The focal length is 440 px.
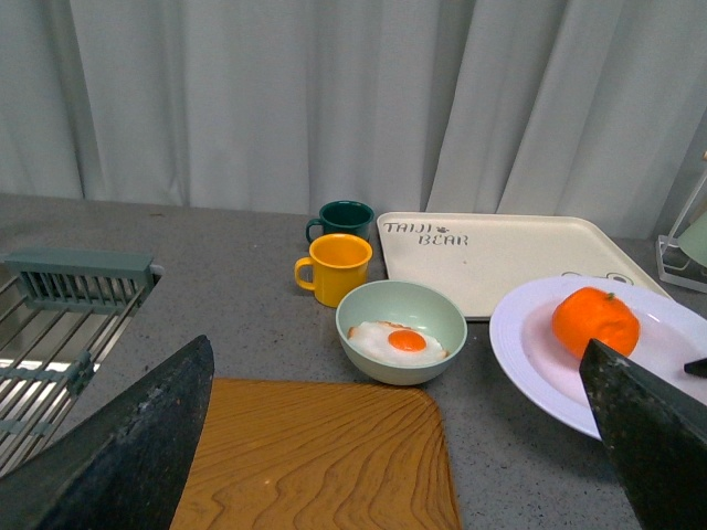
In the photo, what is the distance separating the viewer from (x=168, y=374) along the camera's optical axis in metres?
0.082

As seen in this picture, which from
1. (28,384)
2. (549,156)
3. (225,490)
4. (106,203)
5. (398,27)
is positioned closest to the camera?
(225,490)

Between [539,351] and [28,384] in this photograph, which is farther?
[28,384]

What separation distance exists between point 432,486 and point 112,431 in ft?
1.119

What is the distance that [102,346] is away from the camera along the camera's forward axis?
0.532 m

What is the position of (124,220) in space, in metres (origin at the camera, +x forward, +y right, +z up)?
(0.729, -0.380, 0.085)

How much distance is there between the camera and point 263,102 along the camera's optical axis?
2.176ft

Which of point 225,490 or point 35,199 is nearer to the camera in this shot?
point 225,490

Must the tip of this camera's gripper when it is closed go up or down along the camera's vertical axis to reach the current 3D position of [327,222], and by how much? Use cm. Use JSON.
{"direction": "up", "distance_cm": 8.5}

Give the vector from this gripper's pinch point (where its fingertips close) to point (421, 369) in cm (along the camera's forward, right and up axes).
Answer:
(30.8, 5.4, -7.2)

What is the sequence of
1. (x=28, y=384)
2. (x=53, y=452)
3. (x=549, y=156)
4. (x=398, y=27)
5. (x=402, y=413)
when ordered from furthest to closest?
(x=549, y=156) > (x=398, y=27) > (x=28, y=384) > (x=402, y=413) > (x=53, y=452)

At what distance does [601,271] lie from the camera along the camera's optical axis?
26.06 inches

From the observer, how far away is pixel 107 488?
0.209ft

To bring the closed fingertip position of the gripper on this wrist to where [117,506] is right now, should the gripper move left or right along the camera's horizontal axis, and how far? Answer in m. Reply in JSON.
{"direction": "left", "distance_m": 0.046}

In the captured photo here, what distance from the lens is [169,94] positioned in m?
0.677

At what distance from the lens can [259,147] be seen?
70.4 cm

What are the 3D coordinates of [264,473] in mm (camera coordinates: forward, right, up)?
(358, -72, -164)

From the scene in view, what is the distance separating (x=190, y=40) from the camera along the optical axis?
0.619m

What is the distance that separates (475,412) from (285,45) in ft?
1.763

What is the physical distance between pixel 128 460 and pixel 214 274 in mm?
563

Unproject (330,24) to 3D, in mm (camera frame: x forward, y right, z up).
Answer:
(608, -30, 343)

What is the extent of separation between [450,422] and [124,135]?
64.6 cm

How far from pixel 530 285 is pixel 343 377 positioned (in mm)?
243

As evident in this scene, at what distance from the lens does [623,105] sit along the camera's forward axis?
0.650 metres

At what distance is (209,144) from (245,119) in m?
0.076

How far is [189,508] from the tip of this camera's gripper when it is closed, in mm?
311

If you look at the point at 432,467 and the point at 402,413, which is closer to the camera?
the point at 432,467
